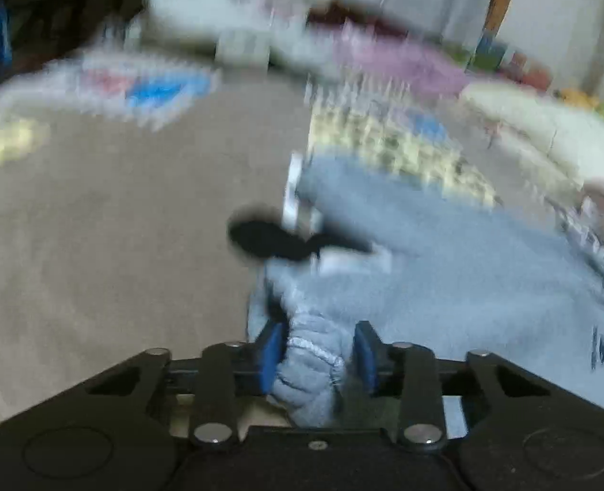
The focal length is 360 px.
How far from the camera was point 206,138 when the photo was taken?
14.34 inches

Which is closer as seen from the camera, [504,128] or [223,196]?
[223,196]

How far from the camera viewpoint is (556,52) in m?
1.398

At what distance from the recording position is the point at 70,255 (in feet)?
0.612

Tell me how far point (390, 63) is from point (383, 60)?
0.032 metres

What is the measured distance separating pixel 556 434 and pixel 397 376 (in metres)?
0.052

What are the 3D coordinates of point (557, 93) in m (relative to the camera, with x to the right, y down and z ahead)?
(1.451, -0.877, 1.504)

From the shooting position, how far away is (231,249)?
0.236 meters

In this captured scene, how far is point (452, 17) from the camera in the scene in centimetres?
132.0

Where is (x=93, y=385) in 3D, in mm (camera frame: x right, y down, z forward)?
(-53, 35, 73)

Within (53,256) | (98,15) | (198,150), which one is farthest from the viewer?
(98,15)

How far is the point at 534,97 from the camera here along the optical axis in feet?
3.352

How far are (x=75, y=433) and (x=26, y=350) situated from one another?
12.2cm

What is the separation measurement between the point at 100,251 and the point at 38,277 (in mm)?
46

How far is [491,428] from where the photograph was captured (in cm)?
5.5

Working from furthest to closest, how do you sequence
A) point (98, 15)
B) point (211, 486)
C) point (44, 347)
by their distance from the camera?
point (98, 15) → point (44, 347) → point (211, 486)

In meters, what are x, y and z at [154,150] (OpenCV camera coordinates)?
(-0.143, -0.091, 0.313)

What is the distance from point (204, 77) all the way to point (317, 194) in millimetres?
406

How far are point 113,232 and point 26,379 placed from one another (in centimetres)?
11.7

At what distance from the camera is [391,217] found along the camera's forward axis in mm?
299

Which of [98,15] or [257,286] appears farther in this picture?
[98,15]

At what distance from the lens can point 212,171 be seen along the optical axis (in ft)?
1.020

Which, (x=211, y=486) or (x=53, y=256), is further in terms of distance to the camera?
(x=53, y=256)
